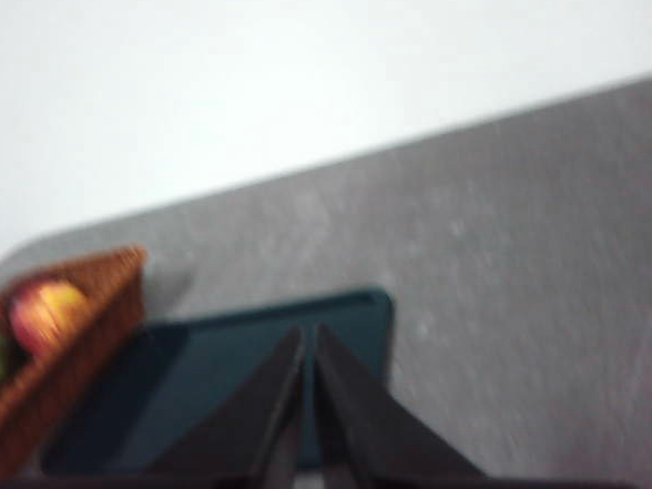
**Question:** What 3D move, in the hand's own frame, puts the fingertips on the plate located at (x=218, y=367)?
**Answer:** 0.071 m left, then 0.187 m down, then 0.233 m forward.

